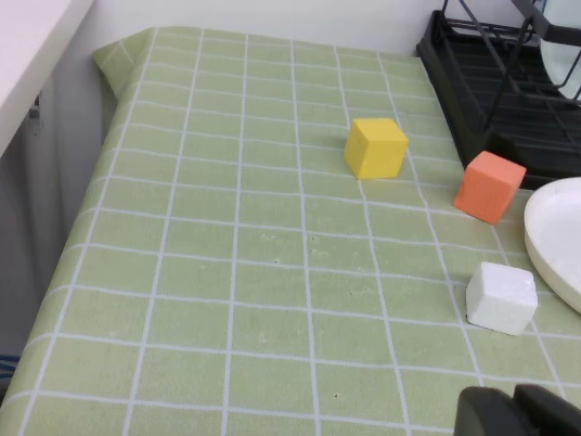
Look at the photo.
1. Is the 0.03 m finger gap too small to fit the orange cube at pixel column 492, row 178? True or false?
true
2. To reach the rack at pixel column 468, row 56, which is stationary, would the white plate at pixel column 565, row 210 move closer to the camera or farther from the camera?
farther
3. Which way does the rack at pixel column 468, row 56 need to move, left or right, to be horizontally centred in the photo?
left
4. Which way does the rack at pixel column 468, row 56 need to move relative to the camera to reach the orange cube at pixel column 492, row 178, farther or closer?
closer
5. Toward the orange cube at pixel column 492, row 178 in the image: is the rack at pixel column 468, row 56 moved up or down?
down
6. I need the image direction: is the white plate at pixel column 565, row 210 up or down from the rack at pixel column 468, row 56 in this shot?
down
7. which way would the white plate at pixel column 565, row 210 have to go, left or right, to be in the middle of the frame horizontally?
left
